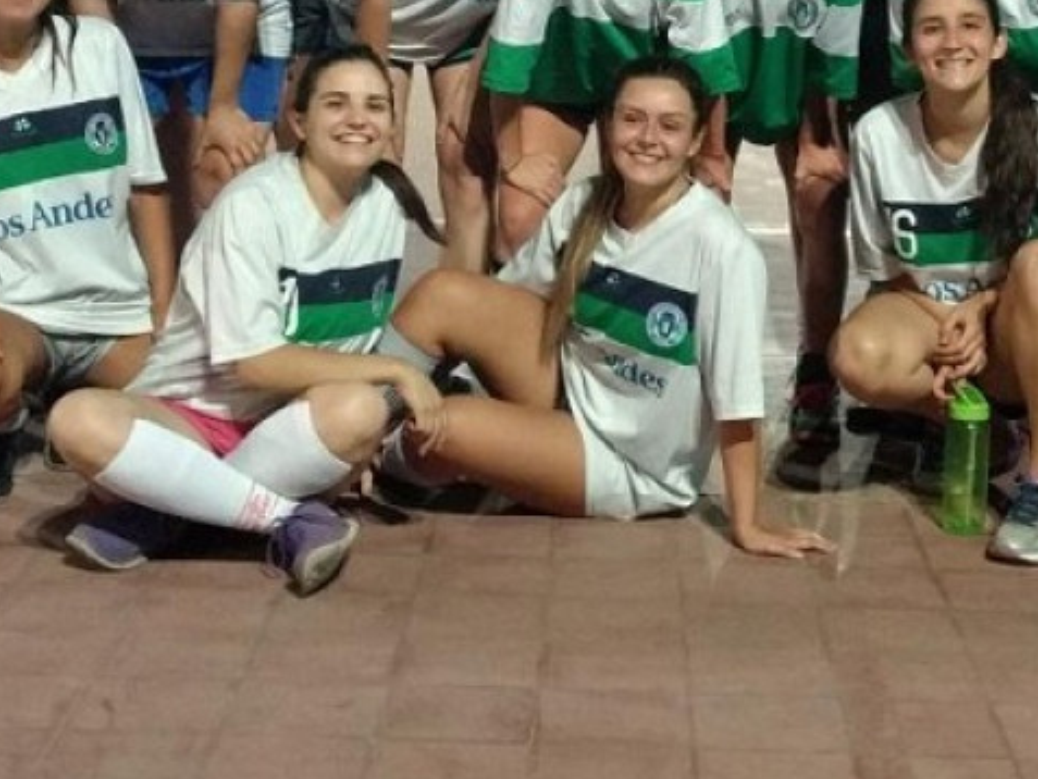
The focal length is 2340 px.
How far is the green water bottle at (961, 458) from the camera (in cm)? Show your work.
Opposite edges: (968, 381), (962, 536)
Actual size ~ 29.6 cm
Size in pixels = sqrt((968 - 962)**2 + (536 - 381)**2) = 155 px
Depth = focal length * actual size / size in pixels = 2340 * 29.6 / 155 = 446.9 cm
